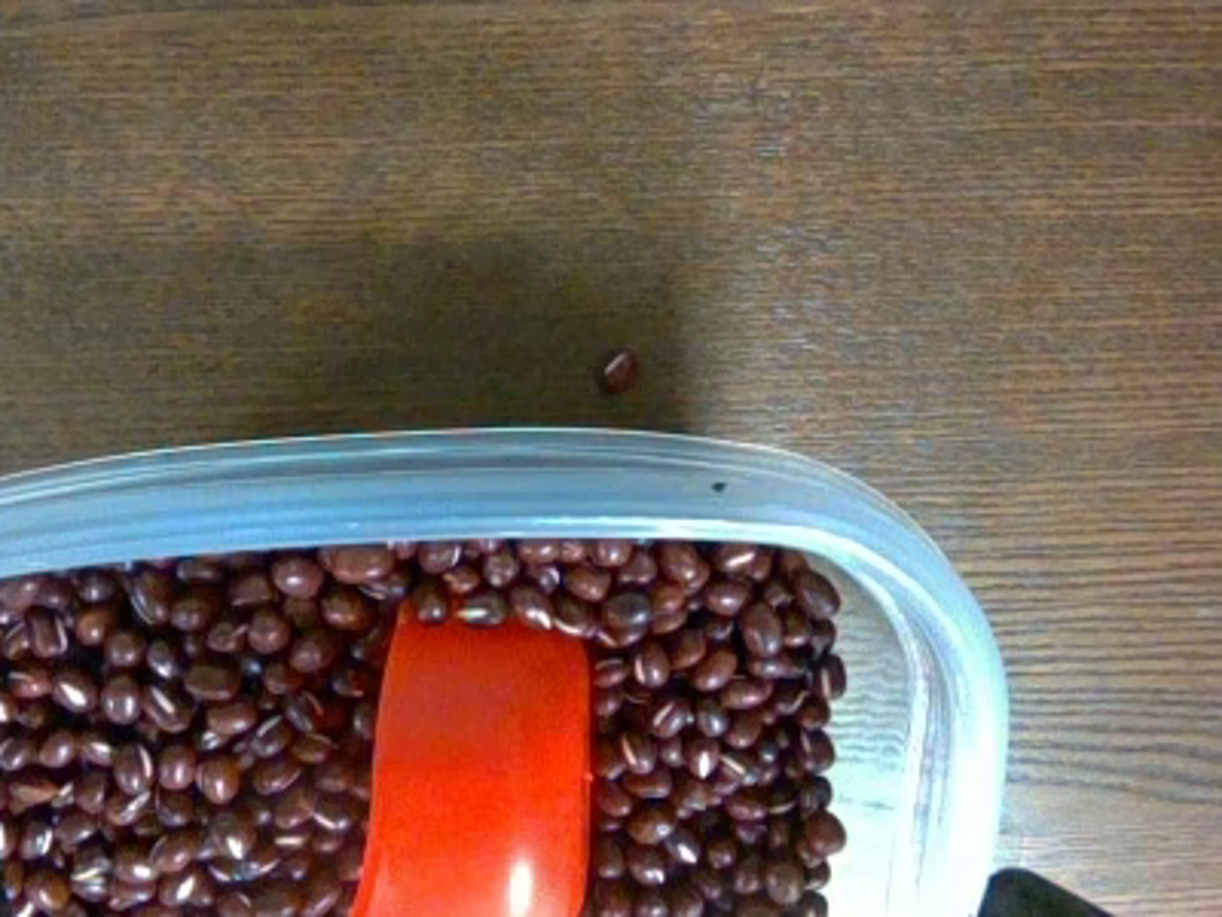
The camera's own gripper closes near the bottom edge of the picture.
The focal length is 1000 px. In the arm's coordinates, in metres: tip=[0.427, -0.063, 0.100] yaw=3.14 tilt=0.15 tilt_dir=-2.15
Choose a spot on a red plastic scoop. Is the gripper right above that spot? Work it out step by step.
Red plastic scoop: at (481, 814)
Going straight down, the gripper lands at: (475, 698)
Gap right in the image ≈ 0.000 m
Gap up in the image ≈ -0.015 m
Image right, in the arm's axes = (cos(yaw), sin(yaw)) = (cos(3.14), sin(3.14)) = (-1.000, 0.002)
Image up, in the arm's axes = (-sin(yaw), cos(yaw)) = (-0.002, -1.000)
Move = gap right × image right + gap up × image up = 0.000 × (-1.000, 0.002) + (-0.015) × (-0.002, -1.000) = (0.000, 0.015) m
New position = tip + move = (0.427, -0.063) + (0.000, 0.015) = (0.427, -0.048) m
Distance to move = √(0.000² + 0.015²) = 0.015 m
Lined up (within 0.02 m)? 0.015 < 0.02, so yes
